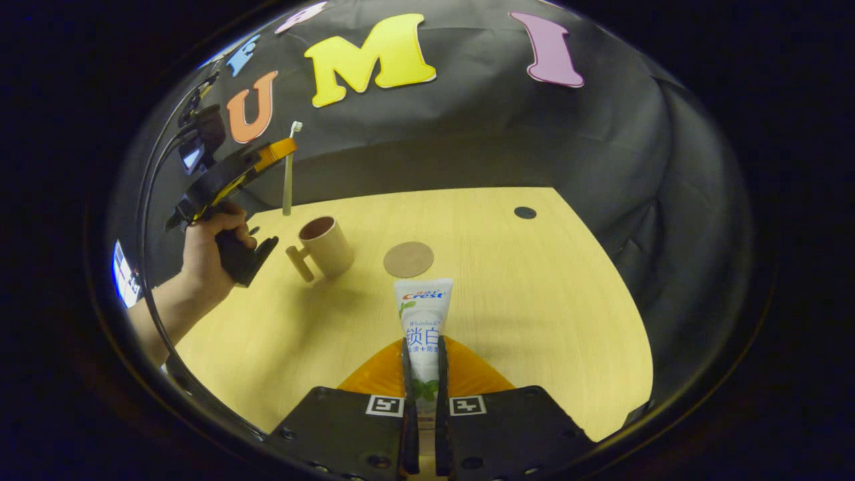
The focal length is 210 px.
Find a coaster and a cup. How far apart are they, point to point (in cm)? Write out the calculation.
Coaster: at (408, 259), depth ≈ 37.8 cm
Cup: at (324, 244), depth ≈ 31.7 cm
Offset in the image plane ≈ 13.5 cm
Depth offset = 37.8 - 31.7 = 6.1 cm
Straight-line distance = √(offset in the image plane² + depth offset²) = √(13.5² + 6.1²) = 14.8 cm
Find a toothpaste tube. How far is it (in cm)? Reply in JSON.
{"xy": [423, 296], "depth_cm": 16.5}
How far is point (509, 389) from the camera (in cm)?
7.1
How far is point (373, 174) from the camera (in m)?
0.54
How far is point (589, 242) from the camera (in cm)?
35.0
